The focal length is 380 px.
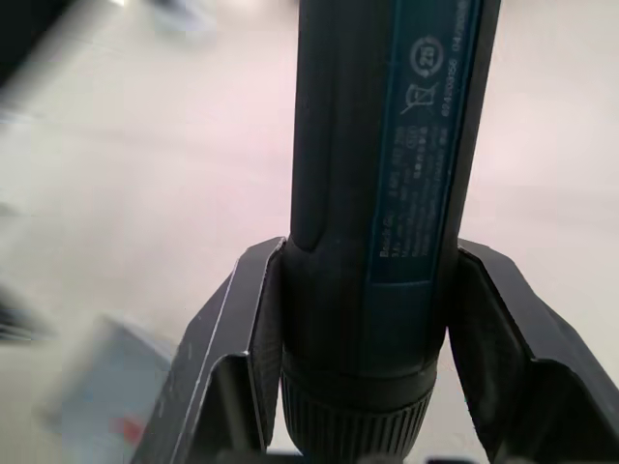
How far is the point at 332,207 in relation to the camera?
65mm

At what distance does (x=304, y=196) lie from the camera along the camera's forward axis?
0.070 m

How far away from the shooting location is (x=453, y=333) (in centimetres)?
7.9

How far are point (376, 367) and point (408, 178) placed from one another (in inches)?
1.51

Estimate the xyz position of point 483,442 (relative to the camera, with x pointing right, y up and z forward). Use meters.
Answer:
(0.033, -0.040, 0.070)

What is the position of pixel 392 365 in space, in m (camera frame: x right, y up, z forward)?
(0.017, -0.027, 0.075)

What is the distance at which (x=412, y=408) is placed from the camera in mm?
80

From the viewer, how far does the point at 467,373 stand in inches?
2.87

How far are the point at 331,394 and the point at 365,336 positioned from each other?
16mm

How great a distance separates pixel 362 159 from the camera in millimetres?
61

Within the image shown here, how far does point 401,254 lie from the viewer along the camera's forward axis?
0.066 m

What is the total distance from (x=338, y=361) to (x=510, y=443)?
0.032 meters

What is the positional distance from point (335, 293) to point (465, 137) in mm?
36

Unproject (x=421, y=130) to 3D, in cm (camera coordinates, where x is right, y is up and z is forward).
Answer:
(1.8, 1.6, 6.0)

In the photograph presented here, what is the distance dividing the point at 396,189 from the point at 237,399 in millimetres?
43

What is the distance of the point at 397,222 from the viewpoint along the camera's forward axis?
0.209 feet

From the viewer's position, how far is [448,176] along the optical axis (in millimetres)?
64

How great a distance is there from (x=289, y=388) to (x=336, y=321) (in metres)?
0.024
